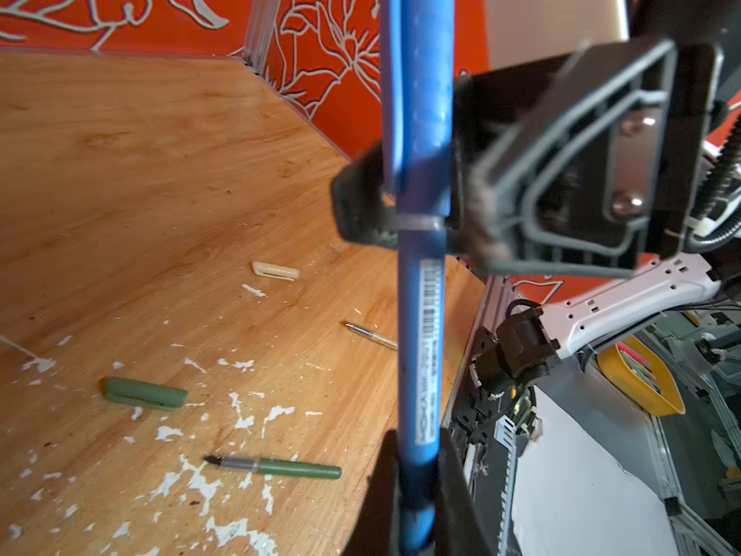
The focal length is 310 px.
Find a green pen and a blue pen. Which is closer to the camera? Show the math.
Green pen: pixel (257, 466), depth ~ 28.3 cm
Blue pen: pixel (417, 22), depth ~ 6.4 cm
Comparison: 6.4 < 28.3
Closer: blue pen
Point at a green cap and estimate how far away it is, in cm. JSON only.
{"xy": [124, 390], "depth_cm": 26.2}
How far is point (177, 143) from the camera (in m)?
0.454
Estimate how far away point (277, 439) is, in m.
0.311
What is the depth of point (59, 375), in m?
0.253
